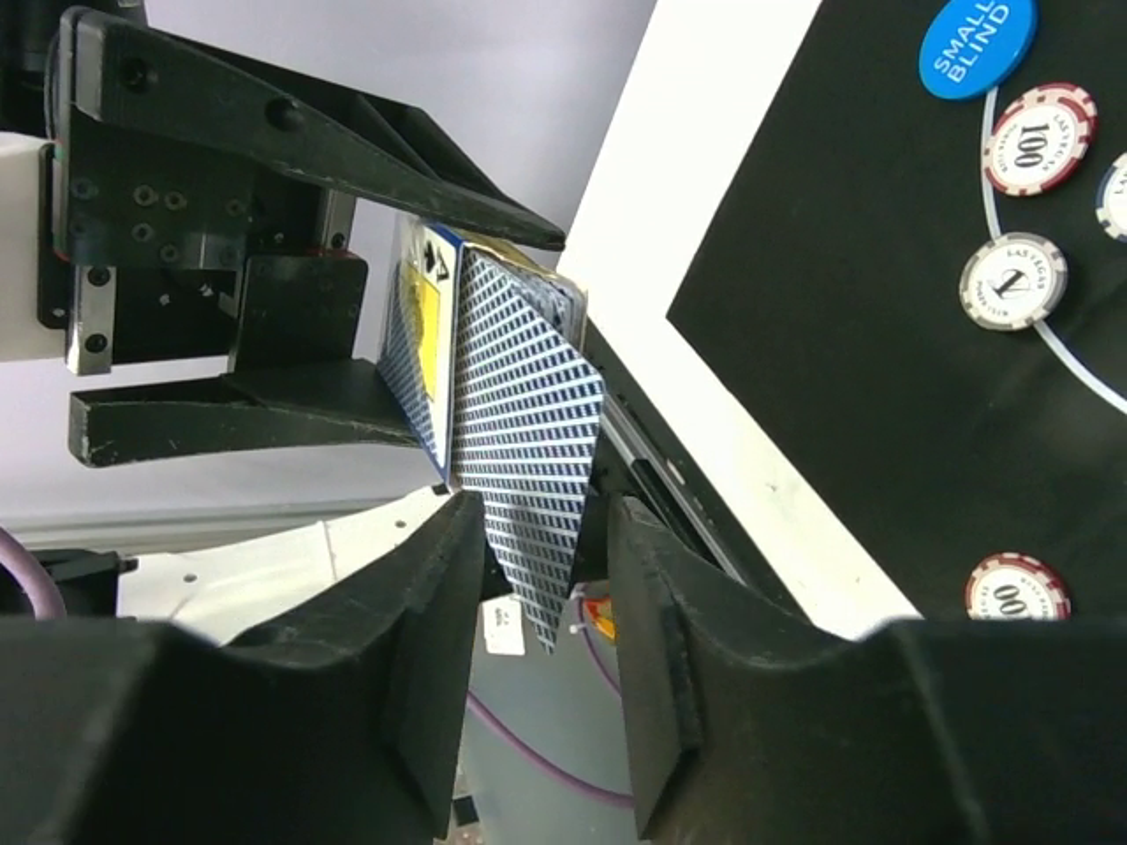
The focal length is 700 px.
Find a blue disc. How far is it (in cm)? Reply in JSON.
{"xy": [976, 43], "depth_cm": 31.0}
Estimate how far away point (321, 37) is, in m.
0.502
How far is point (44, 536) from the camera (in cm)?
66.3
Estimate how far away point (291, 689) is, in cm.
4.4
